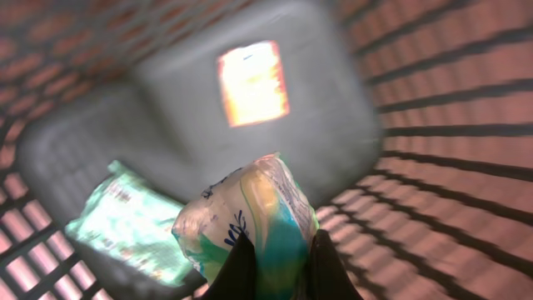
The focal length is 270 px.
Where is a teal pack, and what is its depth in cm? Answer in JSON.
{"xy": [122, 225], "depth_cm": 27.0}
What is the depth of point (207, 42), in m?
0.286
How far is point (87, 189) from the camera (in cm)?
27.8
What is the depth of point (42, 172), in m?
0.266
